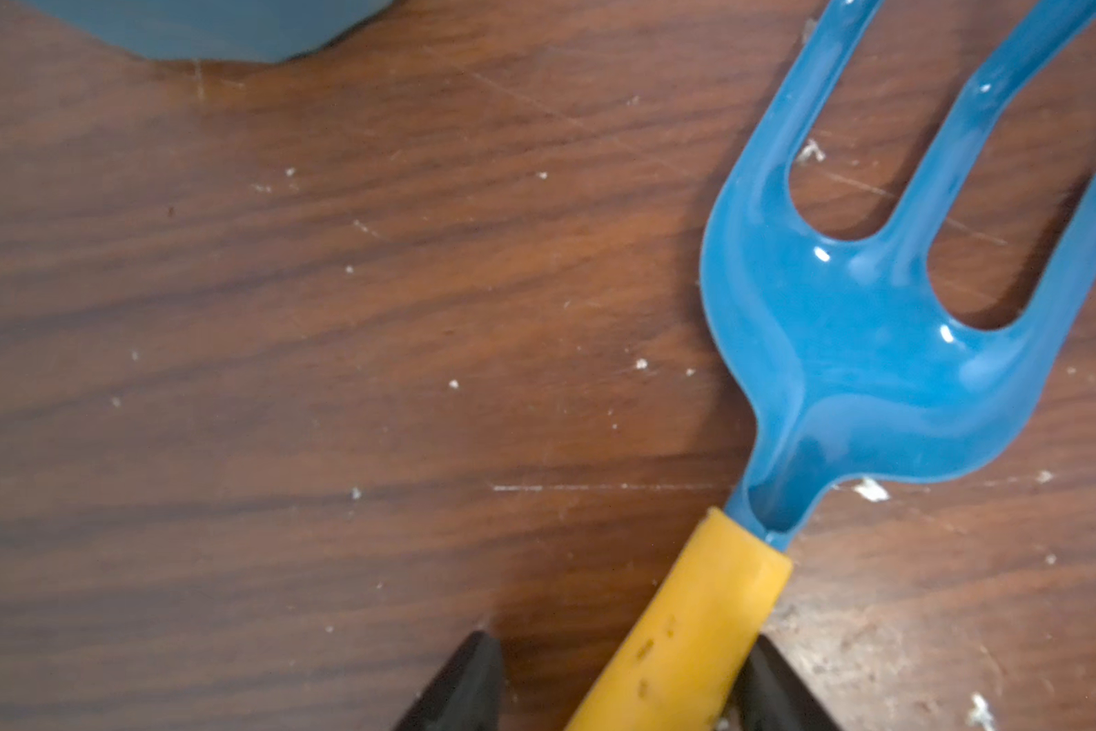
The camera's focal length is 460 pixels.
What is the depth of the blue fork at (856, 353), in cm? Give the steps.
Actual span ≈ 7.1 cm
Edge pixels: (703, 241), (995, 456)
Apparent span = √((995 - 703)² + (456 - 241)²) = 363 px
Distance = focal length · actual span / apparent span = 460 · 7.1 / 363 = 9.0 cm
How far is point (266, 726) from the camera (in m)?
0.097
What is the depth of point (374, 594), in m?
0.097
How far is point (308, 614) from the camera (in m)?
0.097
